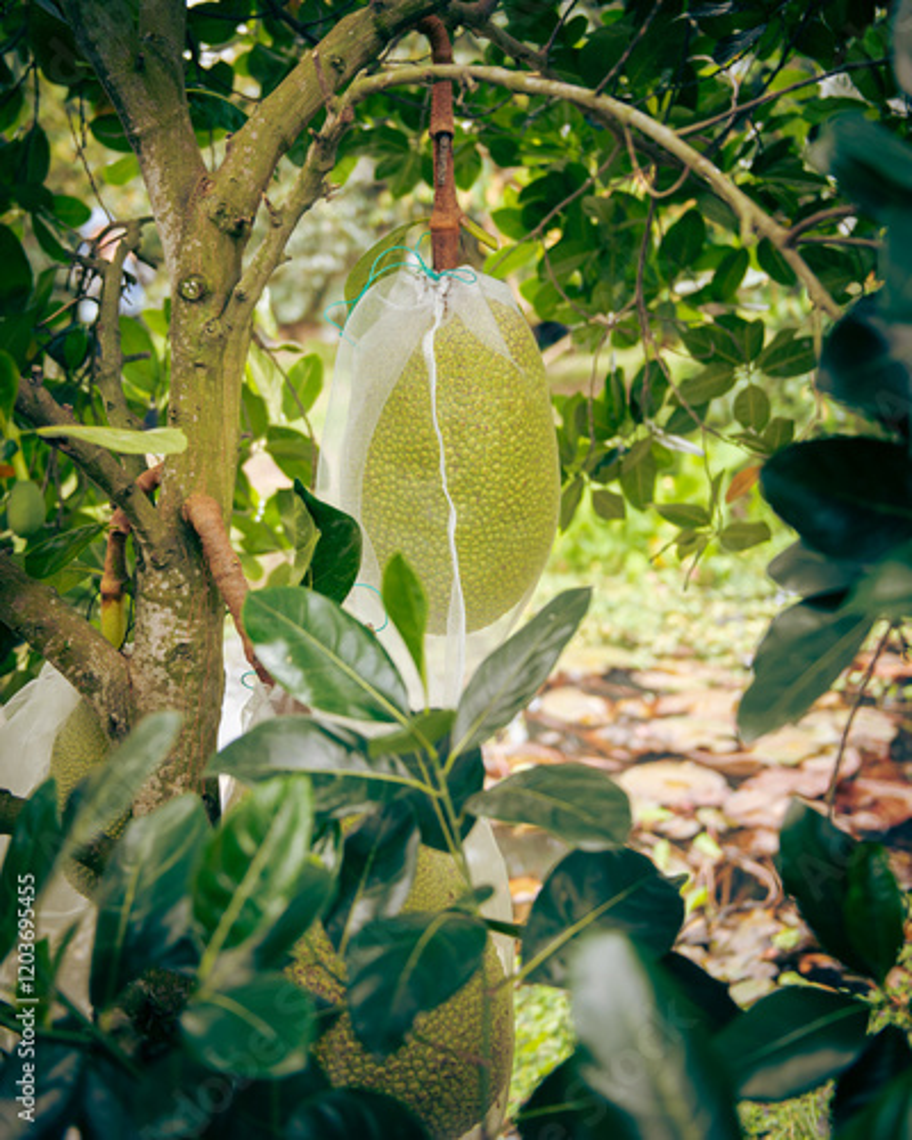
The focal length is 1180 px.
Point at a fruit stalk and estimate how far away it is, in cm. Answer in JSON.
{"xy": [443, 153], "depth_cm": 137.9}
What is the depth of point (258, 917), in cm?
83.9
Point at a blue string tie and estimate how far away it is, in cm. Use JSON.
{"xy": [388, 270], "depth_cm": 153.5}
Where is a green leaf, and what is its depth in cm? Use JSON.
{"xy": [147, 899], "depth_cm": 85.6}
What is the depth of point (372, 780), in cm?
95.3
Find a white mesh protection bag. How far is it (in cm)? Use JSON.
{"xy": [445, 461], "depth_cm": 138.3}
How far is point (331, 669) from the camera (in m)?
0.95
